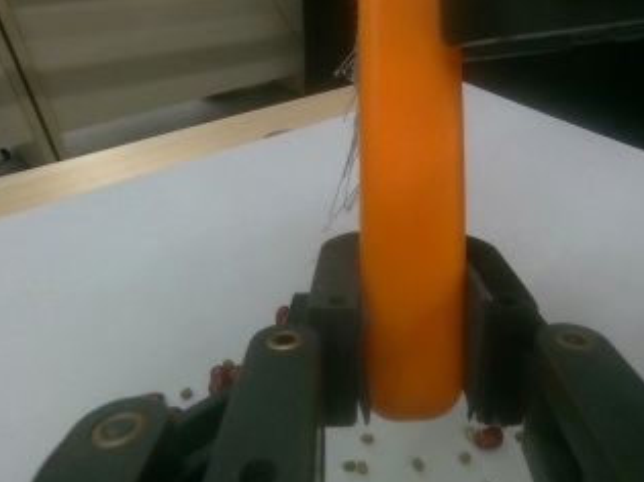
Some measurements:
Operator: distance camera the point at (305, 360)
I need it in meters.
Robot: Around 0.07 m
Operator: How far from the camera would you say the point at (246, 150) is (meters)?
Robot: Around 0.40 m
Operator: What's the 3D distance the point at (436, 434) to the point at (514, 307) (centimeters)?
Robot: Around 14 cm
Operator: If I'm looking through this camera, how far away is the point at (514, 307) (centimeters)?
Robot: Around 7 cm
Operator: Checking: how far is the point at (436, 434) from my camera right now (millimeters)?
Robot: Around 194 mm
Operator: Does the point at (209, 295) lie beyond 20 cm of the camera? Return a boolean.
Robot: True
